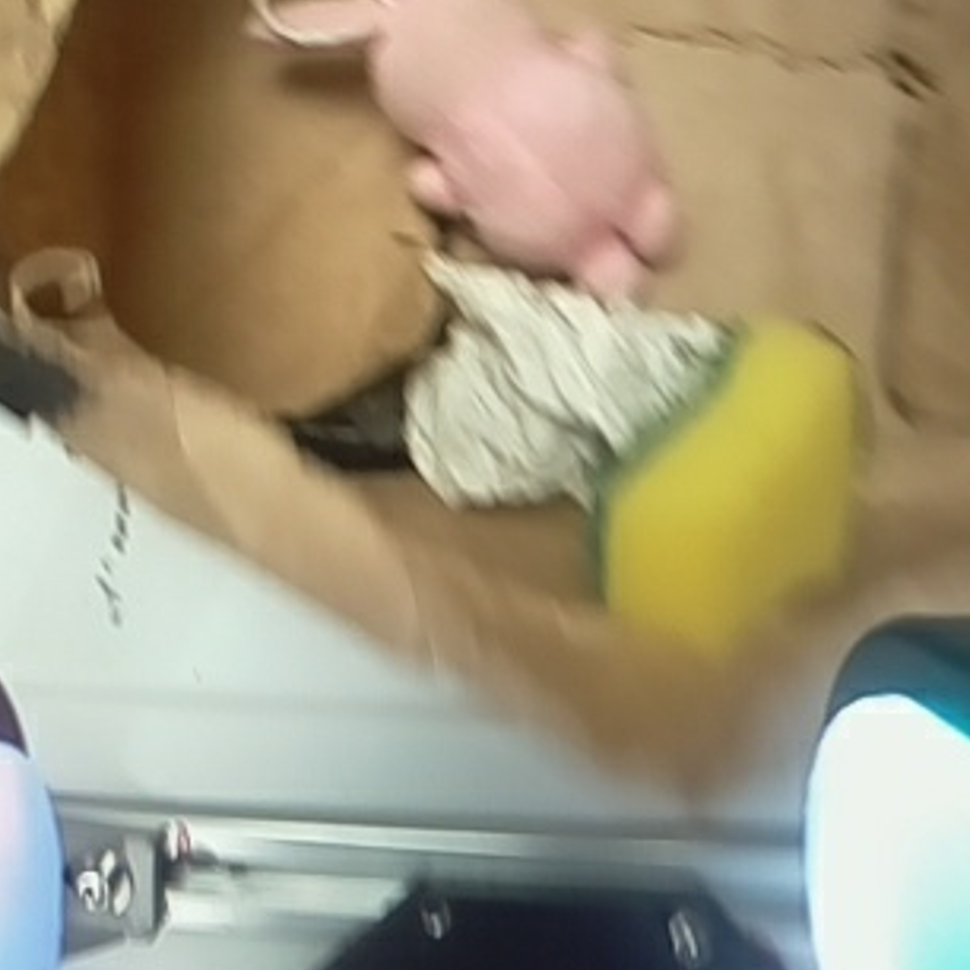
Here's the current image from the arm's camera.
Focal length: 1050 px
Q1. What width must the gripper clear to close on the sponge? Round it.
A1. 4 cm

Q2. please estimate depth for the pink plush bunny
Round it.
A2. 21 cm

